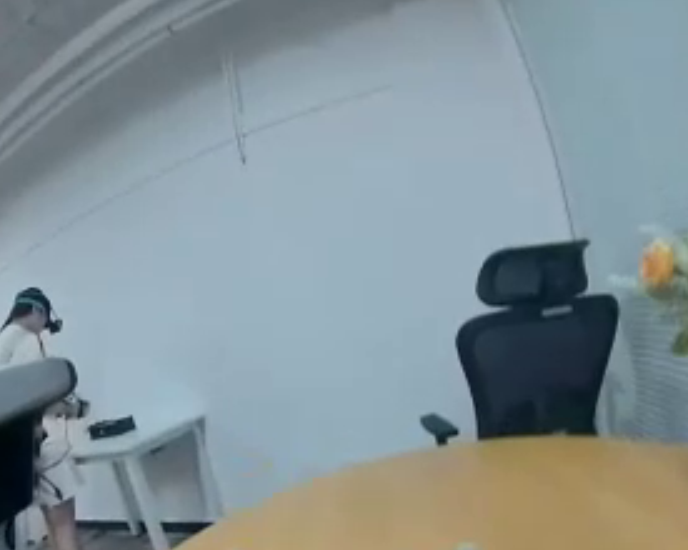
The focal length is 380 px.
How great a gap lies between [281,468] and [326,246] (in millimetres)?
1160

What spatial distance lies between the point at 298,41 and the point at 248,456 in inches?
88.30

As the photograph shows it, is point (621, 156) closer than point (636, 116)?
No

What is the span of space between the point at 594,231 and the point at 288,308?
133.6 centimetres

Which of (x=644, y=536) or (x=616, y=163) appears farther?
(x=616, y=163)

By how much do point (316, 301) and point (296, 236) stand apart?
332 mm

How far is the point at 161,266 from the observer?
207.2 cm

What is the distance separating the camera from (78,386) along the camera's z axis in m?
2.17

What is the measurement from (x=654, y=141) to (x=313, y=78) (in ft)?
5.30

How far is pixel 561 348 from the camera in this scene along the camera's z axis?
36.51 inches

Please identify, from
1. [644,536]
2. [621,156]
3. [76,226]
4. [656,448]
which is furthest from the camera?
[76,226]

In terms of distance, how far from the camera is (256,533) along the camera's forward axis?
49.1cm

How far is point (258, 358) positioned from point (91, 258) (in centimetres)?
135.0

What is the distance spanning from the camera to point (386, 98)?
6.051 ft

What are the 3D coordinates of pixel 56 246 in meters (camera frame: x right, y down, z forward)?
(-1.959, -0.305, 2.331)

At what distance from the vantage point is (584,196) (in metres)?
1.20

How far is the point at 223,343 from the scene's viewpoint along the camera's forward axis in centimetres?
192.7

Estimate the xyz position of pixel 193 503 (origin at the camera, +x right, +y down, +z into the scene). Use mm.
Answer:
(-911, 1294, 1855)

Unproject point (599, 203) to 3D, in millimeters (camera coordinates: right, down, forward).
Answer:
(788, -263, 1094)

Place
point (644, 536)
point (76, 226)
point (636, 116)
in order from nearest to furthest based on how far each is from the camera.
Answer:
point (644, 536)
point (636, 116)
point (76, 226)

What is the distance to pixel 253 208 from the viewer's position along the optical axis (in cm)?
195.6

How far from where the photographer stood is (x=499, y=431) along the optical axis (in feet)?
3.17

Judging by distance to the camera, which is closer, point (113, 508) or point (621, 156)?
point (621, 156)
